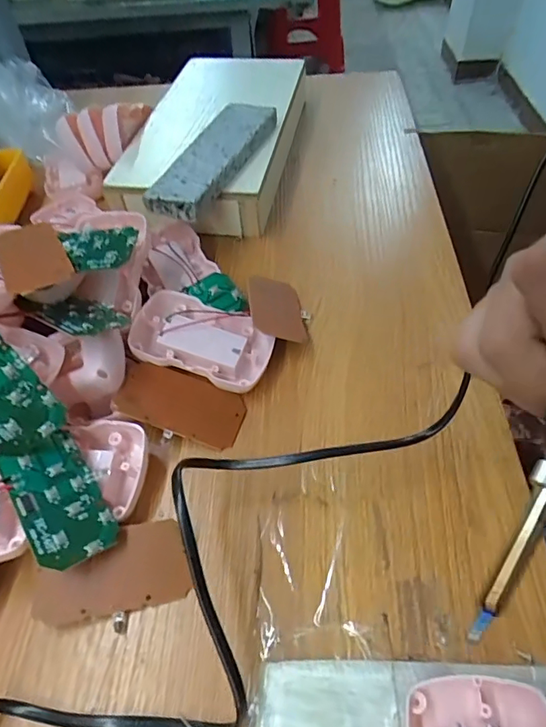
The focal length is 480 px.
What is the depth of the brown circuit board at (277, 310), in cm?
33.9
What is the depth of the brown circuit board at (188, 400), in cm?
29.4
